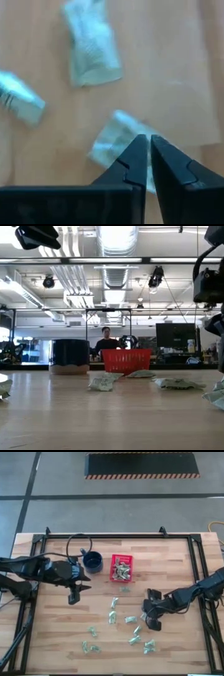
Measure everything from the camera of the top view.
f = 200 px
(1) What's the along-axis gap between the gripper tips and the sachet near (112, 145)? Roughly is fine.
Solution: 1 centimetre
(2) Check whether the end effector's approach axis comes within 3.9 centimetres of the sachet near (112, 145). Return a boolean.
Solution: true
